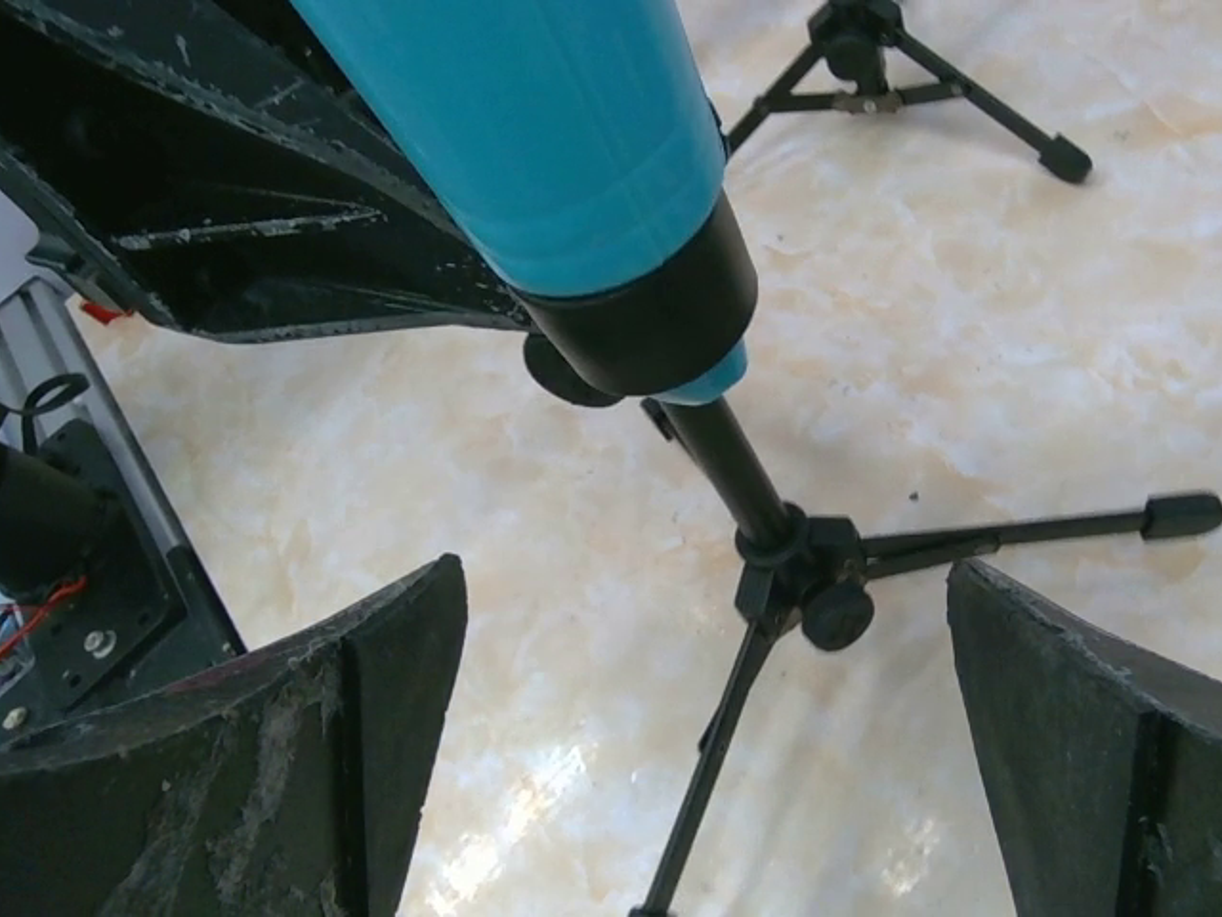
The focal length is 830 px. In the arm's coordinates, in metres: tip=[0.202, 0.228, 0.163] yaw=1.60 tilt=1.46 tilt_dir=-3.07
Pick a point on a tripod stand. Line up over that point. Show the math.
Tripod stand: at (854, 46)
Spot straight below the gripper: (706, 578)
Gap right in the picture ≈ 0.037 m
Gap up in the picture ≈ 0.289 m
Picture right, in the arm's axes = (cos(yaw), sin(yaw)) = (cos(1.60), sin(1.60)) = (-0.029, 1.000)
Picture up, in the arm's axes = (-sin(yaw), cos(yaw)) = (-1.000, -0.029)
Move = gap right × picture right + gap up × picture up = 0.037 × (-0.029, 1.000) + 0.289 × (-1.000, -0.029) = (-0.290, 0.029) m
Target = tip + move = (0.202, 0.228) + (-0.290, 0.029) = (-0.088, 0.257) m
Distance to move = √((-0.290)² + 0.029²) = 0.291 m
Lined up to begin with (within 0.02 m)? 0.291 ≥ 0.02, so no
